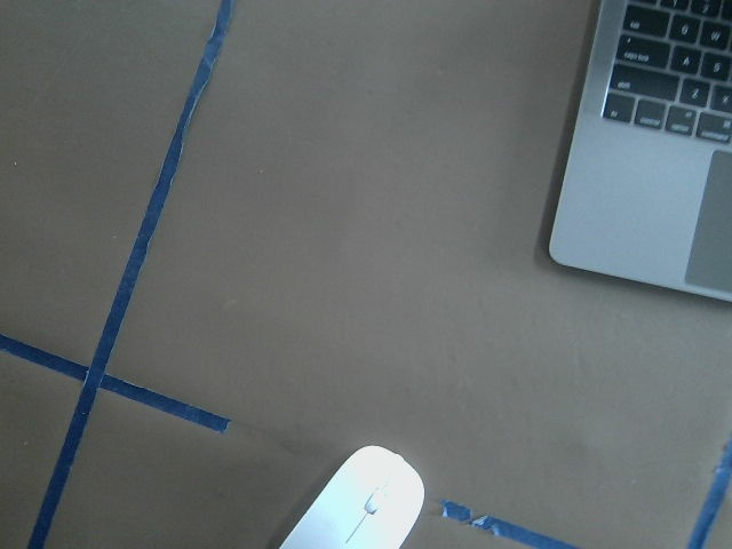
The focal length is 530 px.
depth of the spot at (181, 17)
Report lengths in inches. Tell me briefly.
13.3 inches or so.
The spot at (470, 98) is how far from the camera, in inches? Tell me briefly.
Depth: 13.1 inches.
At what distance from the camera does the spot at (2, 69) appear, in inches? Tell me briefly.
The camera is 13.4 inches from the spot at (2, 69).
